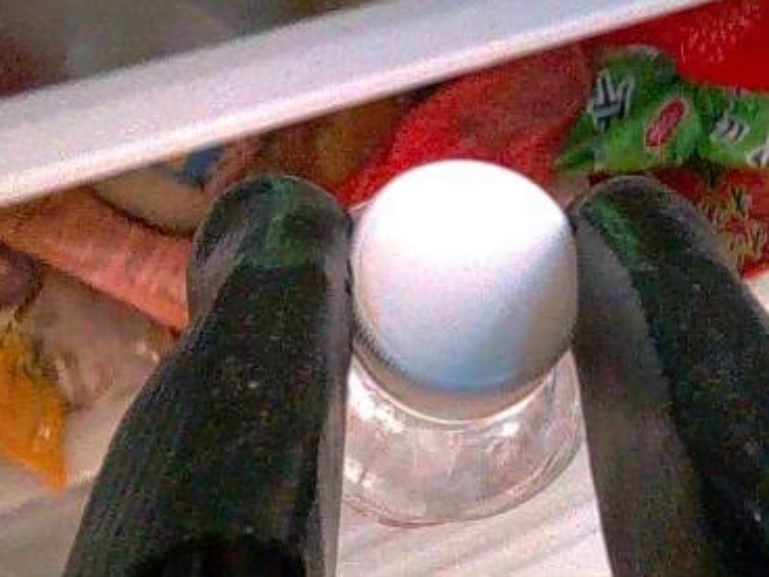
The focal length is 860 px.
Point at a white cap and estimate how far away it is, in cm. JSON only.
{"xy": [464, 266], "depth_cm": 9.4}
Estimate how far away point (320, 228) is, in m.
0.09
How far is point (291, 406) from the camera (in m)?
0.06
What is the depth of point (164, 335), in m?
0.42
